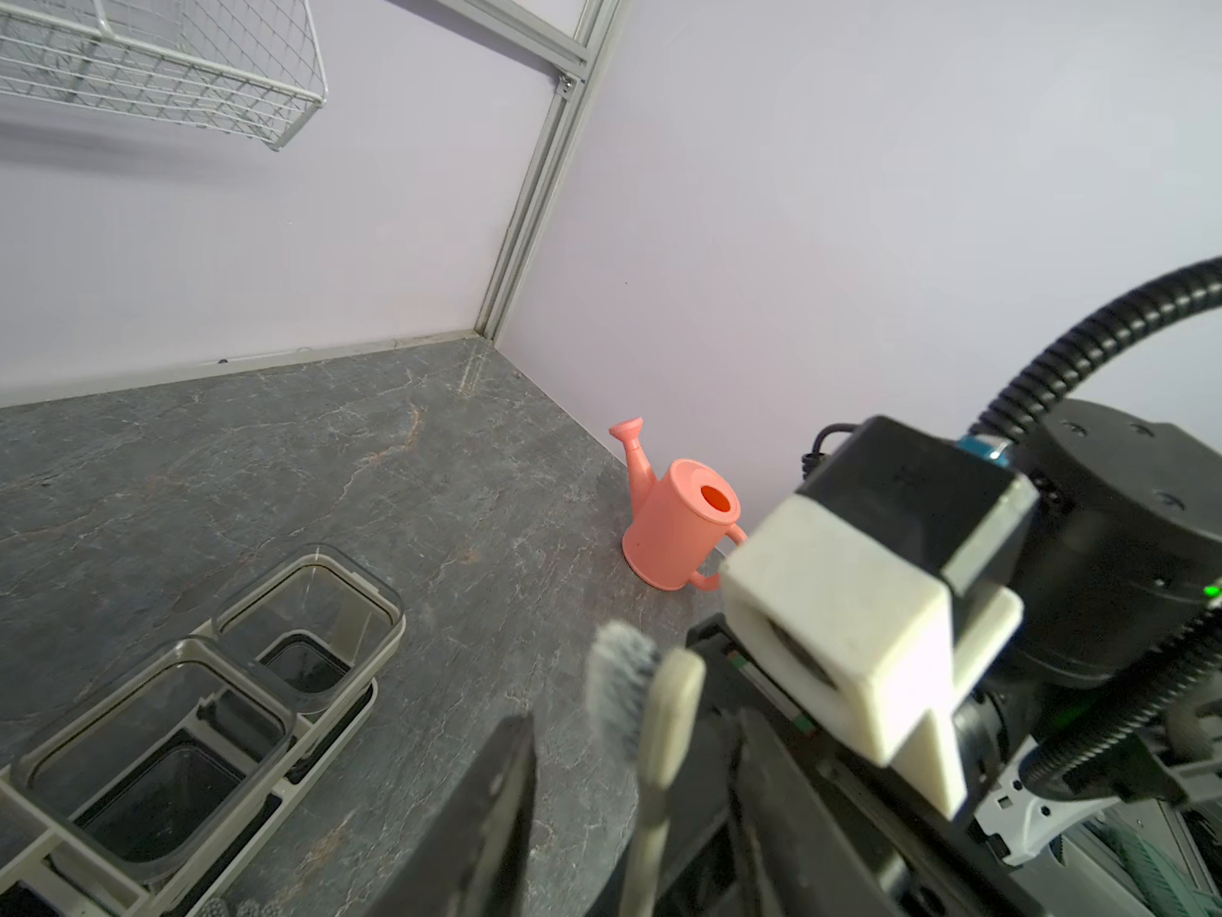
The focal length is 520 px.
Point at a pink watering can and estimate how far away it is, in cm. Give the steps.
Position in the image: (687, 507)
Endpoints: (633, 508), (736, 497)
Apparent span = sqrt((736 - 633)^2 + (508 - 497)^2) = 104 px
Real span ≈ 11.8 cm
Depth = focal length * real span / apparent span = 520 * 11.8 / 104 = 59.0 cm
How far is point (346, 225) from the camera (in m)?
0.576
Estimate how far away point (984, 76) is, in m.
0.527
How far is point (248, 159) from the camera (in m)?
0.465
